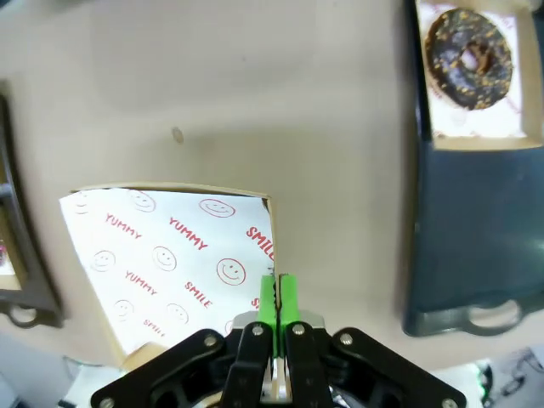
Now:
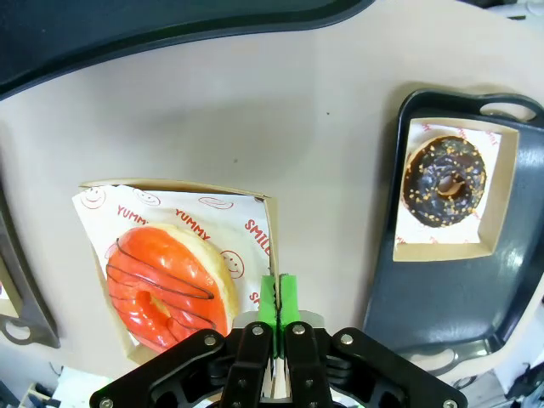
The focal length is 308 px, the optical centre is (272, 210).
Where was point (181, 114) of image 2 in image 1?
[187, 23]
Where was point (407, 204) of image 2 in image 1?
[435, 78]
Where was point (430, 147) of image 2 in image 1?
[443, 16]
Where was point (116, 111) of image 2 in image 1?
[125, 33]
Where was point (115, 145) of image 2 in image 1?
[122, 66]
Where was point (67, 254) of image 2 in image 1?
hidden
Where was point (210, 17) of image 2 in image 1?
out of view
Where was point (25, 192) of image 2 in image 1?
[32, 139]
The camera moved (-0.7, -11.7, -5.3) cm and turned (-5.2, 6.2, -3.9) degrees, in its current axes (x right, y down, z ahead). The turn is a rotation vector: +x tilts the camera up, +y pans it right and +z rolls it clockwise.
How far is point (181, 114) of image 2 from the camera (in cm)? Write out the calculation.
Match in image 1: (187, 23)
Lens distortion: too large to triangulate
Depth ≈ 27.8 cm
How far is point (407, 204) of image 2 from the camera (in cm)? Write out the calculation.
Match in image 1: (435, 78)
Lens distortion: too large to triangulate
Depth ≈ 27.4 cm
